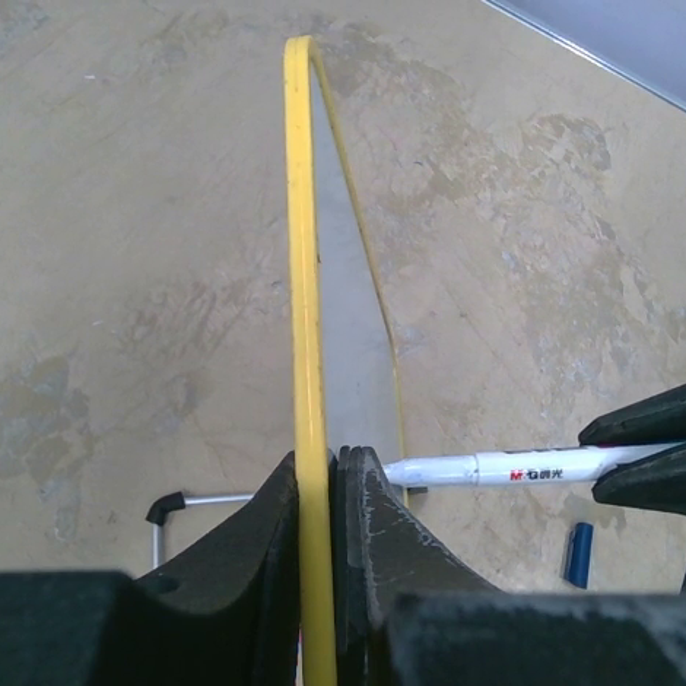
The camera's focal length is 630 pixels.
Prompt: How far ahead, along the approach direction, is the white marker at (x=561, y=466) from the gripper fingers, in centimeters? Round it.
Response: 1 cm

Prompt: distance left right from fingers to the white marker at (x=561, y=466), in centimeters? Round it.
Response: 6 cm right

